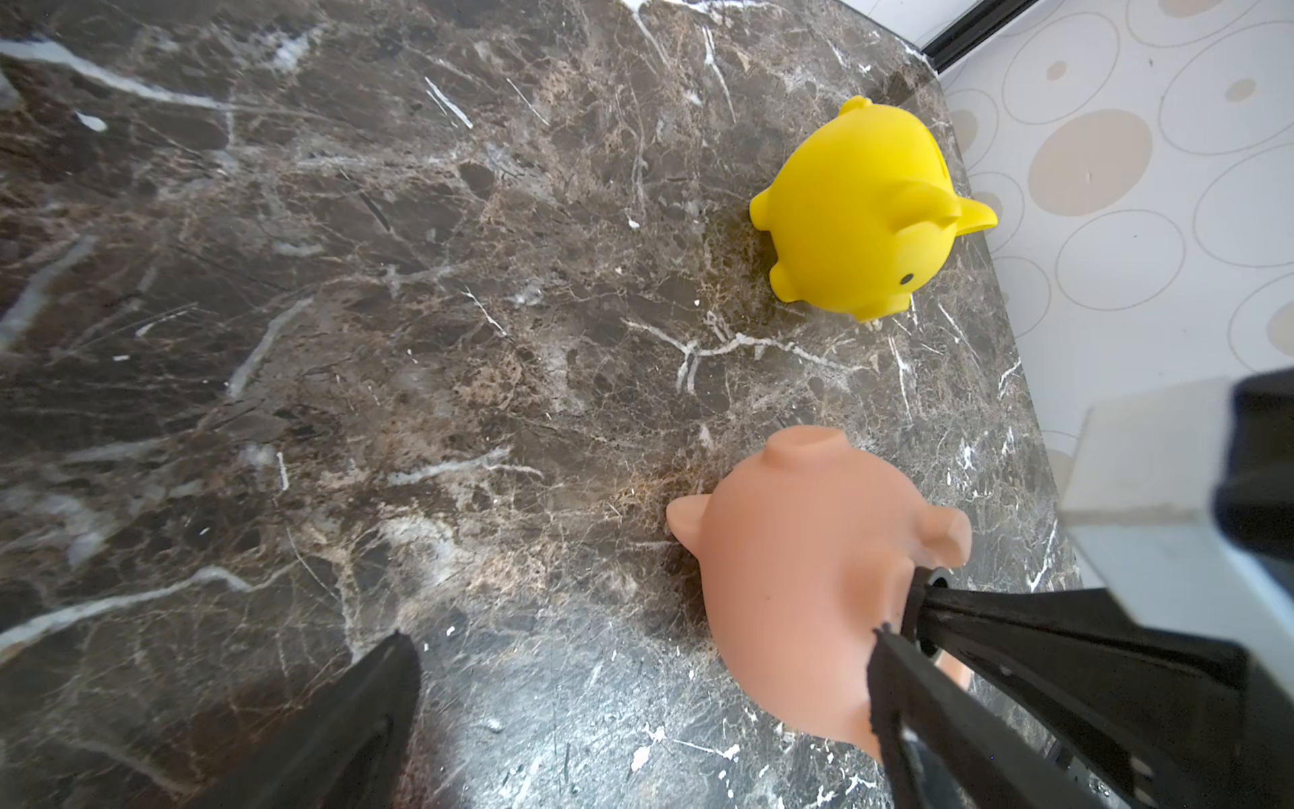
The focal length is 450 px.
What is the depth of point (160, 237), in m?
0.149
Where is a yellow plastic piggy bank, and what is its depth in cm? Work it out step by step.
Pixel: (865, 214)
Endpoints: (794, 151), (921, 285)
Span in pixels = √((921 - 794)² + (285 - 151)²) = 185 px
Real span ≈ 10.8 cm
Distance = focal length · real span / span in pixels = 450 · 10.8 / 185 = 26.3 cm
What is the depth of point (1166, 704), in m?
0.107
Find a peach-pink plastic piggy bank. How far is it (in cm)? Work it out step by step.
Pixel: (811, 534)
Endpoints: (747, 692), (854, 449)
Span in pixels = √((854 - 747)² + (692 - 449)²) = 266 px
Real span ≈ 10.3 cm
Distance = focal length · real span / span in pixels = 450 · 10.3 / 266 = 17.4 cm
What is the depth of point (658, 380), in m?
0.249
